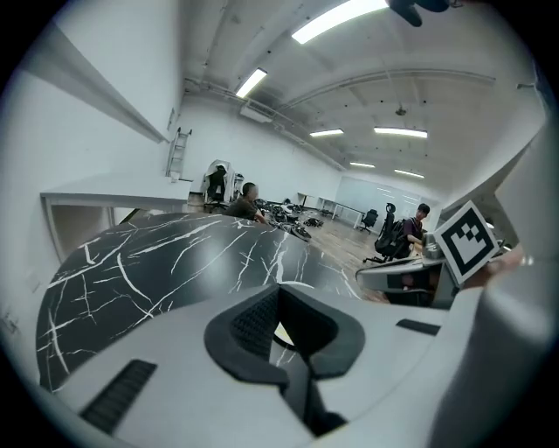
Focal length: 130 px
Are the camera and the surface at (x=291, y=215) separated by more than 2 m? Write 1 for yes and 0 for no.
1
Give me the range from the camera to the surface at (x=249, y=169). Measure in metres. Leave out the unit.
4.45
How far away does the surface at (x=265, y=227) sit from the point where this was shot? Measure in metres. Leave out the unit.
0.64
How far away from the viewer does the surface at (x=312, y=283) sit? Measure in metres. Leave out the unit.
0.32
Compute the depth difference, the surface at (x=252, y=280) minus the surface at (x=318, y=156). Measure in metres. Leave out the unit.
-5.64
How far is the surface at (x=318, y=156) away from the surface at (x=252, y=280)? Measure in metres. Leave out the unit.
6.84
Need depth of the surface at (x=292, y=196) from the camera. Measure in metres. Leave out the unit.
5.86
